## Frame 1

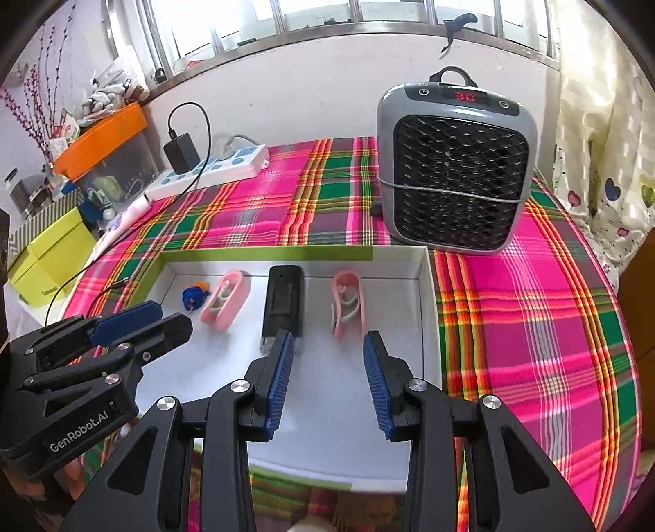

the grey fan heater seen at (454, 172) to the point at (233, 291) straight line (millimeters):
179
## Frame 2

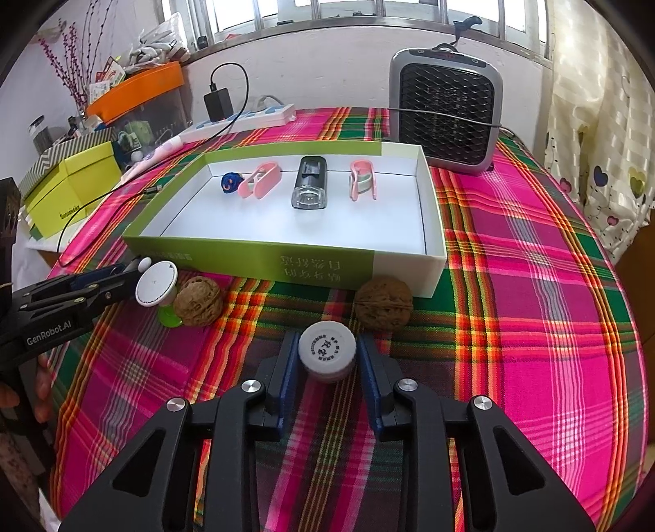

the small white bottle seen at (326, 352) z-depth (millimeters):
110
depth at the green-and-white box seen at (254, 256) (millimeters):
141
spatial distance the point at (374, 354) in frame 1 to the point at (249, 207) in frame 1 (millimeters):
255
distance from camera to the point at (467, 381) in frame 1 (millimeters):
131
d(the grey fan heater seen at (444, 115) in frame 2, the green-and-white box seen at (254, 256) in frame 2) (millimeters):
212
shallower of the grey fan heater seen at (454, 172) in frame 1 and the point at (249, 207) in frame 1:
grey fan heater seen at (454, 172) in frame 1
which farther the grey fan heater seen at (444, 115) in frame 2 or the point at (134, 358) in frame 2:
grey fan heater seen at (444, 115) in frame 2
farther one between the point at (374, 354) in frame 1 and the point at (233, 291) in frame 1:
point at (233, 291) in frame 1
